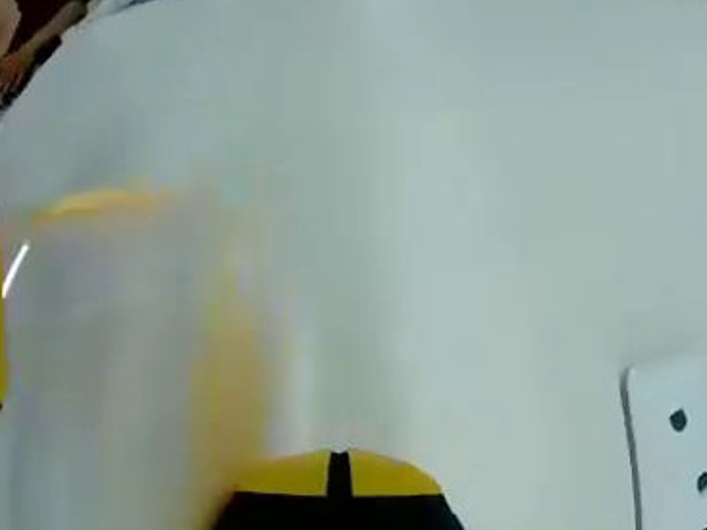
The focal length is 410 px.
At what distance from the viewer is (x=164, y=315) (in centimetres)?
18.4

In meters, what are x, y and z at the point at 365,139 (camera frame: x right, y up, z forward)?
(0.007, 0.073, 0.229)

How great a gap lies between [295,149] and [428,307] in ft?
0.41

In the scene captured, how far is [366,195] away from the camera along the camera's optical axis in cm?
20.7

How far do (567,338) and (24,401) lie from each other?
11.05 inches

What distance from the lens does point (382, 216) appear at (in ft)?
0.65

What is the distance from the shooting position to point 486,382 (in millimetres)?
153

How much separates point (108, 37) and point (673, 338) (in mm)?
633

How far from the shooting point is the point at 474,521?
12.5 cm

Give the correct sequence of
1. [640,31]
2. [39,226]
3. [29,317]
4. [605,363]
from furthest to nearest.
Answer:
[640,31] > [39,226] > [29,317] > [605,363]

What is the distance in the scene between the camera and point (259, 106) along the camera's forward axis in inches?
10.16

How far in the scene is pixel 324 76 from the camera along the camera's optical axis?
26.9 cm

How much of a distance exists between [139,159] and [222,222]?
0.10 meters

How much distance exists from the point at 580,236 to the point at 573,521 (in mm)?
133

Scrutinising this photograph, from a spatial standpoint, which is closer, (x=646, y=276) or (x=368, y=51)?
(x=646, y=276)

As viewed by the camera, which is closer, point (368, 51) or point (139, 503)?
point (139, 503)

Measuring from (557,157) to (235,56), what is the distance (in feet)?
0.86

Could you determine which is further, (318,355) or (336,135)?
(336,135)

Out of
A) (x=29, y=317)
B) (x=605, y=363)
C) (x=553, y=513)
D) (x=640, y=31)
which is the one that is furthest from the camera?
(x=640, y=31)

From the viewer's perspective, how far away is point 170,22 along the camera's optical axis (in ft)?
1.25

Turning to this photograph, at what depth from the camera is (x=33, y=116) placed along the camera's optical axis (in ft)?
1.08

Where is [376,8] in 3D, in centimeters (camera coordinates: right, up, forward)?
(2.4, 23.7, 32.3)

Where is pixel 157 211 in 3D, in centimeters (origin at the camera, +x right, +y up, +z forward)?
(-11.6, 3.3, 22.0)
